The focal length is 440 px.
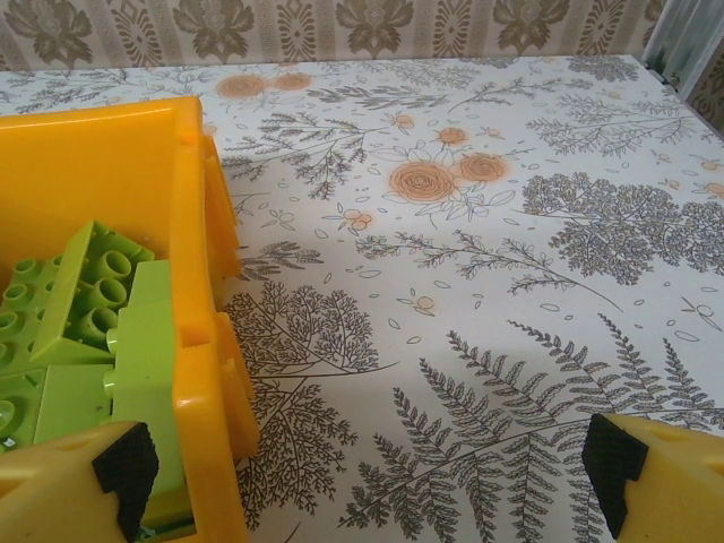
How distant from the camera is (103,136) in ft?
0.548

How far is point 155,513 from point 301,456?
0.055m

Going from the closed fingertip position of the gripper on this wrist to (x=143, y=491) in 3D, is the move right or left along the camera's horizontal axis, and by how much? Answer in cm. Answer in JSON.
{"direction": "left", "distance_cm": 4.7}

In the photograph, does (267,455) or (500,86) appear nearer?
(267,455)

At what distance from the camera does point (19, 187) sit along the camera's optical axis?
17.6 cm

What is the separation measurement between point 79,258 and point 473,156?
0.229 meters

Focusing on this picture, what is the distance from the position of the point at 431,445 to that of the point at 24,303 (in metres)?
0.172

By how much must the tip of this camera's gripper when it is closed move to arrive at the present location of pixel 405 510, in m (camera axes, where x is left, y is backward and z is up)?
(-0.013, -0.059, -0.048)

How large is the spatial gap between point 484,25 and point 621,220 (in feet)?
0.778

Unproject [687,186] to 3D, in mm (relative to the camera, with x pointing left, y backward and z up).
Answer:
(-200, -271, 53)

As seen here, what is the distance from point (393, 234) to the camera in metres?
0.242

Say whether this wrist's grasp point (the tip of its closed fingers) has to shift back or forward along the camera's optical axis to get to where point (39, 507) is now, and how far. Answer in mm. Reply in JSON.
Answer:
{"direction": "back", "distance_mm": 31}

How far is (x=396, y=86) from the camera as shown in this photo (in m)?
0.352

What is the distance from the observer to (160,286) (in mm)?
163

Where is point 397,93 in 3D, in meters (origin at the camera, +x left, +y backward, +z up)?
(-0.025, -0.345, 0.139)

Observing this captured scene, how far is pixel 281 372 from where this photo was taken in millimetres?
187

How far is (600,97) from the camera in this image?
0.342 meters

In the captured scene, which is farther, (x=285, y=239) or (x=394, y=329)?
(x=285, y=239)

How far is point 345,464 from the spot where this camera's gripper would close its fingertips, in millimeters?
79

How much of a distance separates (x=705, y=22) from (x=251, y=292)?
0.437m

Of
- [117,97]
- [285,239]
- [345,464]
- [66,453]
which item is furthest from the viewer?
[117,97]

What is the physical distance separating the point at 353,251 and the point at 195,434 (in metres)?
0.151

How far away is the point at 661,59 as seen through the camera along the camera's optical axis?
0.405 meters

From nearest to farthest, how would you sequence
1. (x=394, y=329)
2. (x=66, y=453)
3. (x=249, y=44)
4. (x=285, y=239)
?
(x=66, y=453)
(x=394, y=329)
(x=285, y=239)
(x=249, y=44)

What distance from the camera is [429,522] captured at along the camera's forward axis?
0.492ft

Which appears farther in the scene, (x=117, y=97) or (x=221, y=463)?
(x=117, y=97)

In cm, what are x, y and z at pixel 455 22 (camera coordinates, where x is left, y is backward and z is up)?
(-7.9, -38.4, 21.8)
